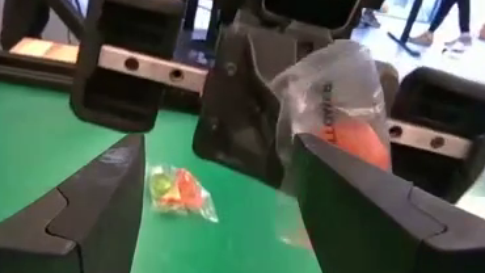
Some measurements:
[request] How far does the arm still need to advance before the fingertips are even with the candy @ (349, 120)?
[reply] 12 mm
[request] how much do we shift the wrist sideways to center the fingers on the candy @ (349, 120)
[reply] right: 34 mm
